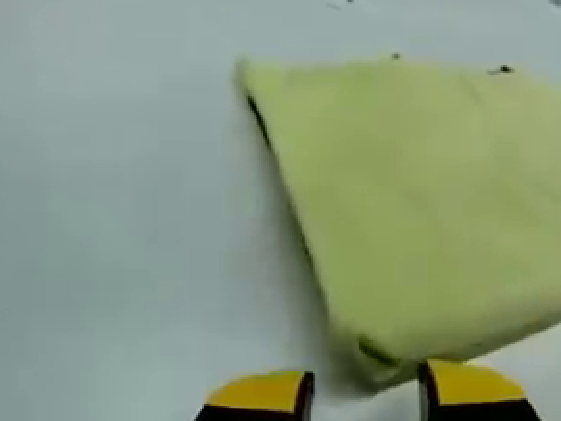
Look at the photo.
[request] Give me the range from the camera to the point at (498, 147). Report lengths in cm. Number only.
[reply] 22.4
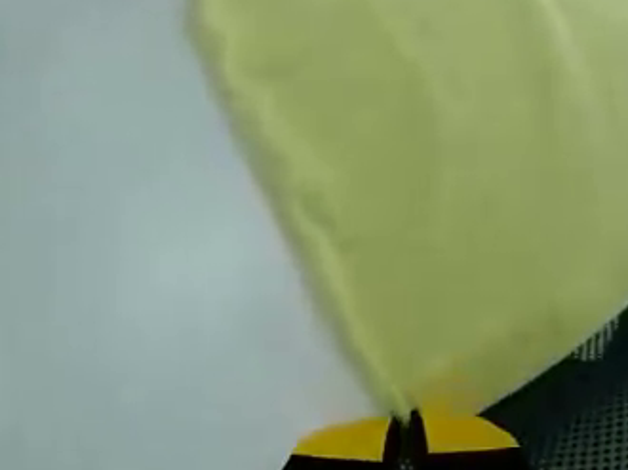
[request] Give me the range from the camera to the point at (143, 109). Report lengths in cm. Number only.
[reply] 15.4
